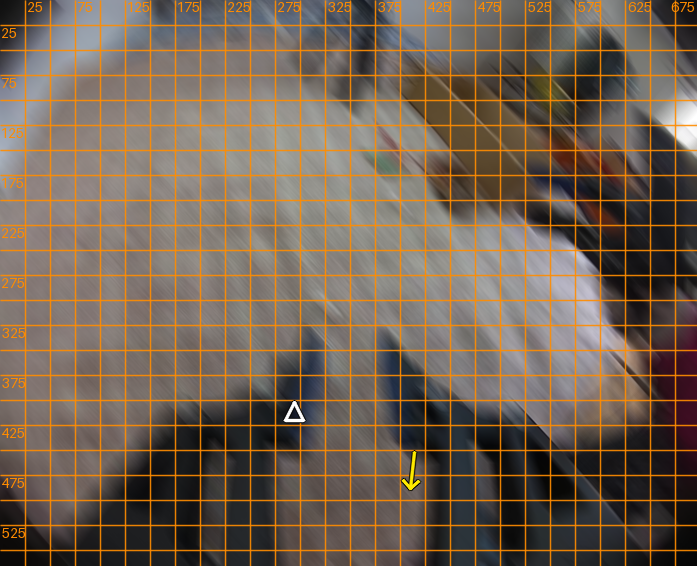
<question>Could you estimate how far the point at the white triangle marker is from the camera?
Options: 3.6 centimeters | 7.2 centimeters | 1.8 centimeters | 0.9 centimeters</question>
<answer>7.2 centimeters</answer>
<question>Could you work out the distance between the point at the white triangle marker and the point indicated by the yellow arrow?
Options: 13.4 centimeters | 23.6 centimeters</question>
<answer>13.4 centimeters</answer>
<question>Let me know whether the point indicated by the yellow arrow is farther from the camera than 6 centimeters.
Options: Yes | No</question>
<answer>Yes</answer>
